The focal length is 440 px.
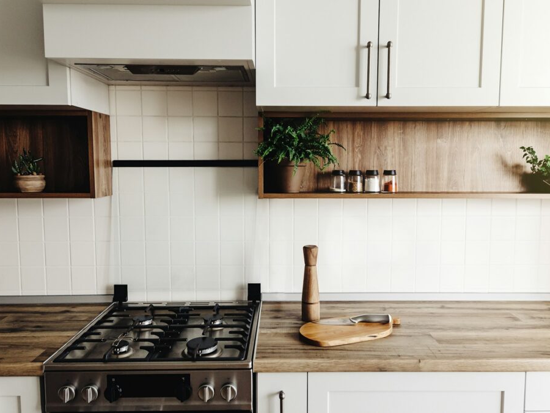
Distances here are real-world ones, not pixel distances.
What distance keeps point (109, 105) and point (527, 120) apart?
1.92 metres

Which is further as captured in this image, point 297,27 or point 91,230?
point 91,230

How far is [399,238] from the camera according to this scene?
6.81ft

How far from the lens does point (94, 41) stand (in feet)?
4.94

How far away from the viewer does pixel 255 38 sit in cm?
164

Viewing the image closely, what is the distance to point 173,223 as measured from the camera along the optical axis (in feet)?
6.78

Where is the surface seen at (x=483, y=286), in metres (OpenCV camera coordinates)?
(1.00, 0.38, 2.09)

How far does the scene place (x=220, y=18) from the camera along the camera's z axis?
1.52 meters

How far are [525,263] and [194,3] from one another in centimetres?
185

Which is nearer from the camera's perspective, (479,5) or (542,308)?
(479,5)

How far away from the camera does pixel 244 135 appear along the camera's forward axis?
203 centimetres

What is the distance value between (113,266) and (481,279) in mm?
1751

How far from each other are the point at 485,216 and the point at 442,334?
2.28ft

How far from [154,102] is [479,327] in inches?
66.8

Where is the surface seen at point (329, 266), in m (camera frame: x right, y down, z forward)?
(0.26, 0.29, 2.08)

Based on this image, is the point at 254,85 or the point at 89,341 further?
the point at 254,85

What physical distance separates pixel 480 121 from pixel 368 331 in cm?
111

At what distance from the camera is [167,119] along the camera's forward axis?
203 centimetres

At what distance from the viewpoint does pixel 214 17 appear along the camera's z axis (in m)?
1.52

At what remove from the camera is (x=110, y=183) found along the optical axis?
2.04 m

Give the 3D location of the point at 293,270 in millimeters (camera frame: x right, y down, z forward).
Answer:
(86, 305, 2083)
